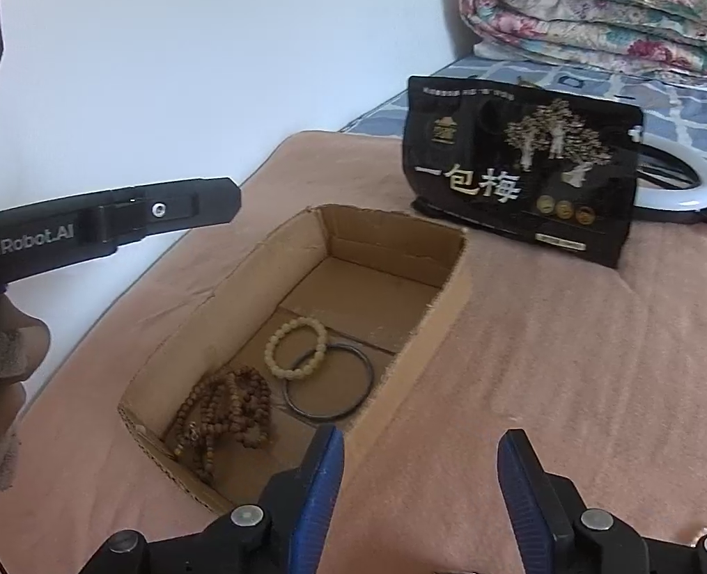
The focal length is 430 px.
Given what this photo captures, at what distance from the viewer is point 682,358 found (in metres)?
0.255

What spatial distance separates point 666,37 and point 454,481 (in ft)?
3.588

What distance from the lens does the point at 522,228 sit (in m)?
0.383

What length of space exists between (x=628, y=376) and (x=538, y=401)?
7.4 centimetres

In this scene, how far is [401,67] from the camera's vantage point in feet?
2.909

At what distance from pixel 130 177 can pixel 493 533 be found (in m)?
0.543

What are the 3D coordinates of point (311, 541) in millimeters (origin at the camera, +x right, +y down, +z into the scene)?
(-11, 53, 79)

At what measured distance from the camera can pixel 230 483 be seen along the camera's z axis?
0.896 feet

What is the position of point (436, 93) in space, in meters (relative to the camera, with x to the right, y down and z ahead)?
(0.076, -0.193, 0.389)

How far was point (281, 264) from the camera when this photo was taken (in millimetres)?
395

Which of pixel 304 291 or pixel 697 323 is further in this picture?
pixel 304 291

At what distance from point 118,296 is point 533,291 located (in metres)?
0.497

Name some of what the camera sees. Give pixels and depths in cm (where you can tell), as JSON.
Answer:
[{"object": "dark bangle", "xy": [330, 390]}, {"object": "folded floral quilt", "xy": [604, 18], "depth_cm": 75.8}, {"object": "brown bead strand", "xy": [228, 415]}, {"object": "cream bead bracelet", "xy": [295, 350]}, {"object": "open cardboard box", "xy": [245, 286], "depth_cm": 36.8}, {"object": "white ring light", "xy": [701, 188]}]

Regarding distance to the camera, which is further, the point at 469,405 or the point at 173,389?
the point at 173,389

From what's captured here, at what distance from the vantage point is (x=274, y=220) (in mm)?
528

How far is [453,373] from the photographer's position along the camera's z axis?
30.4 cm

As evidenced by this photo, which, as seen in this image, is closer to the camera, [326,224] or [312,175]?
[326,224]

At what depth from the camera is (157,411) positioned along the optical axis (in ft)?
1.013
